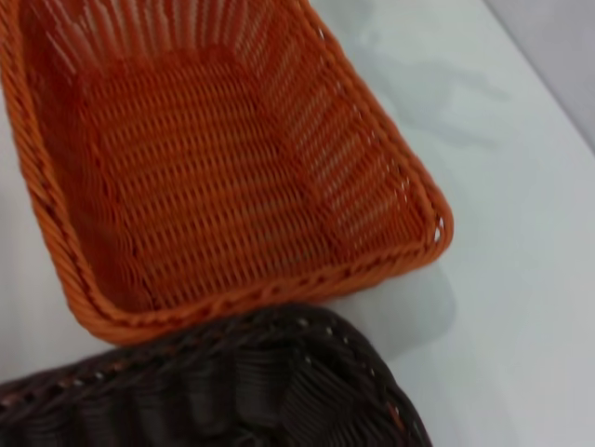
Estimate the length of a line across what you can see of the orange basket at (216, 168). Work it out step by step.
Actual size ≈ 19.5 cm
Opposite edges: (26, 180), (376, 101)
Size in the image = √((376 − 26)² + (180 − 101)²) = 359 px
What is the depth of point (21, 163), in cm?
28.0
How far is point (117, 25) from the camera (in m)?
0.406
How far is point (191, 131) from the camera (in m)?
0.395
